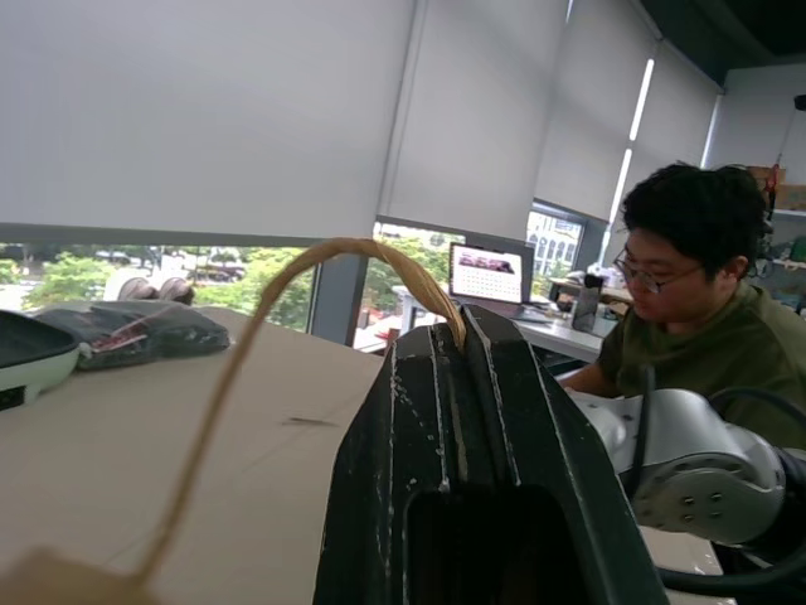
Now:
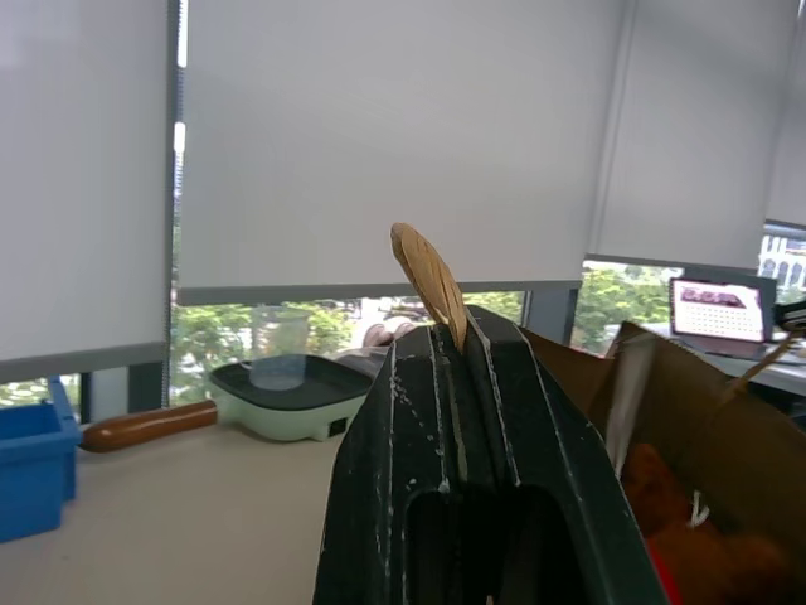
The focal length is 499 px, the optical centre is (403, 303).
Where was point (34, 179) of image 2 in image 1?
out of view
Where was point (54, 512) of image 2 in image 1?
out of view
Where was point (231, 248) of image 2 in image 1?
out of view
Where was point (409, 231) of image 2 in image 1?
moved
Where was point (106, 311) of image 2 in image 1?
out of view
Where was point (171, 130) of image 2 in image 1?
out of view
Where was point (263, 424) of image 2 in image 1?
out of view
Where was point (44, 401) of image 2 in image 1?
out of view
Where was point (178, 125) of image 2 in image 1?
out of view
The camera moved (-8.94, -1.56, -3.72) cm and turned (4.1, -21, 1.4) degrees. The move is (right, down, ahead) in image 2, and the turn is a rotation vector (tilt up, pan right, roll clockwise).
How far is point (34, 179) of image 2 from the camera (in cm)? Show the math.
In image 1: out of view, so can't triangulate
Depth ≈ 52.0 cm
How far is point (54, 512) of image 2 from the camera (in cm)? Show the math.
In image 1: out of view, so can't triangulate
Depth ≈ 36.2 cm
